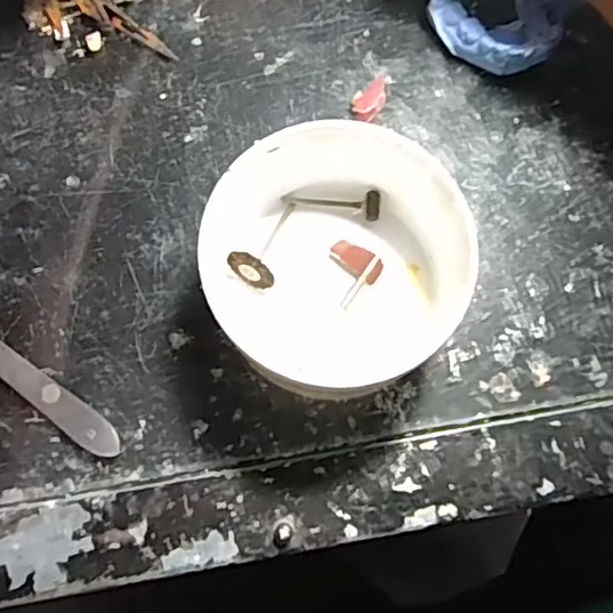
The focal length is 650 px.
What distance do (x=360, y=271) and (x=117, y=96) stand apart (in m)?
0.140

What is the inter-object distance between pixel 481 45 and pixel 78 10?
0.633 ft

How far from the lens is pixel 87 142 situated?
28.8 cm

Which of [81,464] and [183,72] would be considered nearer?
[81,464]

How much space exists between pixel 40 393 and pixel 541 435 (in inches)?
7.72

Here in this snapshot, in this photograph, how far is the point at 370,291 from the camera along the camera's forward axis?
27.1 centimetres

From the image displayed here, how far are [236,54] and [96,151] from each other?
0.265 feet

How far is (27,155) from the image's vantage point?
0.286 meters

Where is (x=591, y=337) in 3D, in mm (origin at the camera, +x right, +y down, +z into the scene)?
(116, 11, 272)

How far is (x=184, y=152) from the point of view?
0.944ft

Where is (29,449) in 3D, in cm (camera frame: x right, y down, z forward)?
(-10.7, 5.3, 26.2)

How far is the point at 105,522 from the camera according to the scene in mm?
259

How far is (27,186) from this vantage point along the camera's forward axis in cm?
28.4

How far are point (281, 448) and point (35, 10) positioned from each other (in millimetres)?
236

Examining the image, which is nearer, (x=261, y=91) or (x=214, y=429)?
(x=214, y=429)

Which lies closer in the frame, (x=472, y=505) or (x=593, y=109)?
(x=472, y=505)

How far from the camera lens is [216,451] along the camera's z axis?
0.263 meters

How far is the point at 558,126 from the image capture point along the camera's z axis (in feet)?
0.960

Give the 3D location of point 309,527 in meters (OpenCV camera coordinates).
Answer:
(0.001, 0.080, 0.258)

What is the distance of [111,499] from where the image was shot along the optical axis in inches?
10.26

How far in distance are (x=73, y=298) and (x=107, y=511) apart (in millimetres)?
84
